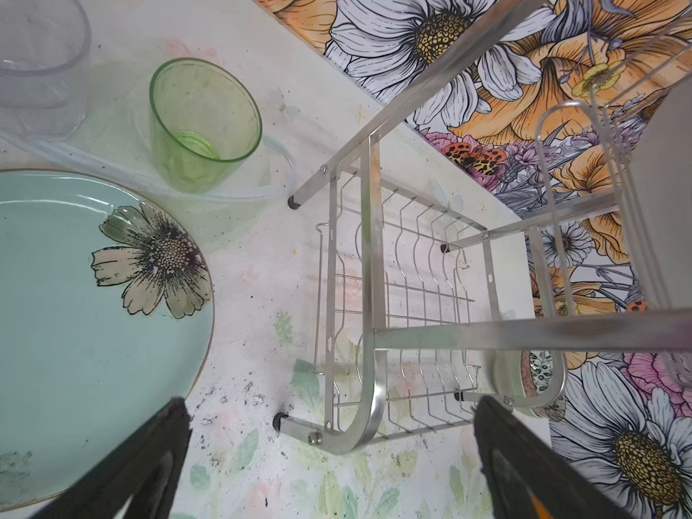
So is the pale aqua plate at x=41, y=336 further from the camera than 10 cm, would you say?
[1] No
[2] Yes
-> 2
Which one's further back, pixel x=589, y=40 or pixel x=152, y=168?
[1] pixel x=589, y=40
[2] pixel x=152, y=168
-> 1
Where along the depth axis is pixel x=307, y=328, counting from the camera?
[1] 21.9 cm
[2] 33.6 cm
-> 2
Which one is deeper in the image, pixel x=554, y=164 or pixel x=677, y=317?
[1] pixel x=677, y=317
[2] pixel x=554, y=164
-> 2
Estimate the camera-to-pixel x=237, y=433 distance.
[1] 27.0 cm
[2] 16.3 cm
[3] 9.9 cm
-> 1
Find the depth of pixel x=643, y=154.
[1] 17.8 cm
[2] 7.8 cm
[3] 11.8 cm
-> 1
